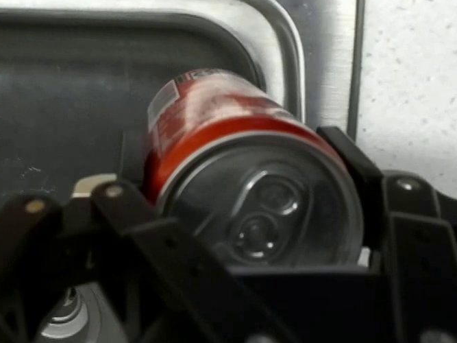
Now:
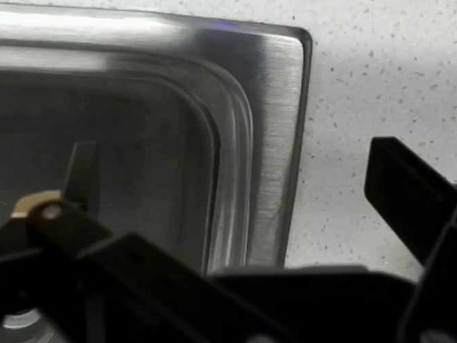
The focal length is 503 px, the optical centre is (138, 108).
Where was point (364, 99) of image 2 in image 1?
[432, 28]
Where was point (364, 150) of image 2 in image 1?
[436, 91]
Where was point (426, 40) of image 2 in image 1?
out of view
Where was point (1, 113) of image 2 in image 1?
[46, 93]
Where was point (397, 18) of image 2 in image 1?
out of view
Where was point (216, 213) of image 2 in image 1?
hidden
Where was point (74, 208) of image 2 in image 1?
on the gripper
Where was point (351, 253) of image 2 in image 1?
hidden
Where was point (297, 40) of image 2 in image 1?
out of view
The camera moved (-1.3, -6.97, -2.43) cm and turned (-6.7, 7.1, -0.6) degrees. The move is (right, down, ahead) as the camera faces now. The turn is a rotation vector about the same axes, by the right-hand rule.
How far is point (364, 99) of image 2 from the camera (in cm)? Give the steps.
Match in image 1: (432, 28)
Lens distortion: small
Corrected for the turn = (432, 28) rotated by (6.7, -7.1, 0.6) degrees = (361, -24)
Parallax in y = -24 − 99 = -123 px
Pixels from centre = -24 − 108 = -132 px
Depth = (focal length × move down − pixels from centre × move ahead) / parallax = (503 × (-6.97) − (-132) × (-2.43)) / (-123) = (-3505.91 − 320.76) / (-123) = -3826.67 / (-123) = 31.1 cm
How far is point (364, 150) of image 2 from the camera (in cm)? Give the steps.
Match in image 1: (436, 91)
Lens distortion: small
Corrected for the turn = (436, 91) rotated by (6.7, -7.1, 0.6) degrees = (360, 37)
Parallax in y = 37 − 150 = -113 px
Pixels from centre = 37 − 108 = -71 px
Depth = (focal length × move down − pixels from centre × move ahead) / parallax = (503 × (-6.97) − (-71) × (-2.43)) / (-113) = (-3505.91 − 172.53) / (-113) = -3678.44 / (-113) = 32.6 cm
